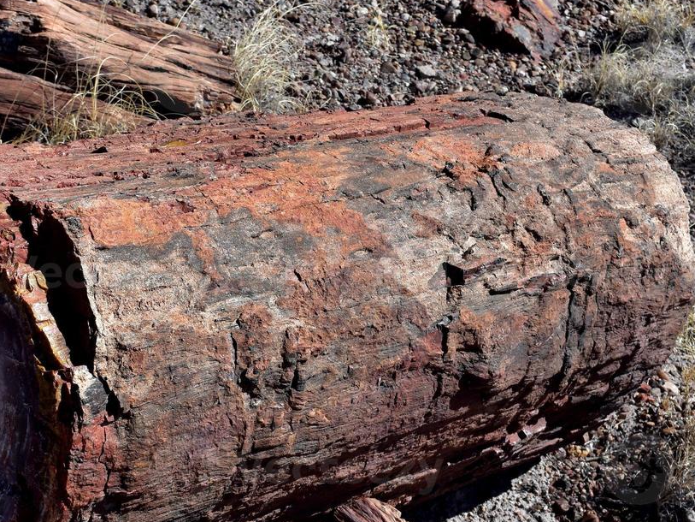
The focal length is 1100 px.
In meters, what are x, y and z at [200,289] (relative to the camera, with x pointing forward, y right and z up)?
(2.04, -0.27, -0.05)

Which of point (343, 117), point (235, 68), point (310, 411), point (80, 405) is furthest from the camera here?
point (235, 68)

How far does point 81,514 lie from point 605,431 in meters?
2.20

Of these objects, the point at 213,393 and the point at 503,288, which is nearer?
the point at 213,393

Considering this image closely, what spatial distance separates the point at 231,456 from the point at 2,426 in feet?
1.45

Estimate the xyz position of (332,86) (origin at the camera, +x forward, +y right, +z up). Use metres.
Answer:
(4.89, -0.07, 0.76)

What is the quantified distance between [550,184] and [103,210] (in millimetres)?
1191

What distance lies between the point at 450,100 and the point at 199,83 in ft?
4.33

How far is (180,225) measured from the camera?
82.4 inches

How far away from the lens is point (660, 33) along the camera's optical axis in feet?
18.5

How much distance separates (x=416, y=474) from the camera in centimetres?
276

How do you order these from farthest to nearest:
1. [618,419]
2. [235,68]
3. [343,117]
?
[235,68], [618,419], [343,117]

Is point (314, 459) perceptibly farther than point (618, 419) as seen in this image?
No

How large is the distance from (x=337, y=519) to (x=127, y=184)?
0.99m

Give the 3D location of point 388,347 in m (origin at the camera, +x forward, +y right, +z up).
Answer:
(2.32, 0.08, -0.18)

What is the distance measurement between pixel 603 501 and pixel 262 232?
177 cm

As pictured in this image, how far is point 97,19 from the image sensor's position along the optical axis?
4175mm

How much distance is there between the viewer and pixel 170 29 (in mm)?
4399

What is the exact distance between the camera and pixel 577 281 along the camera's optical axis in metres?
2.69

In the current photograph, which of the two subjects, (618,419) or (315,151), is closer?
(315,151)

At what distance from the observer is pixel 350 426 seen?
2346 mm

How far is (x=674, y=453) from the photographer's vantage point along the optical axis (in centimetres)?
351

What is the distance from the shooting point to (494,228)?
2.56 m
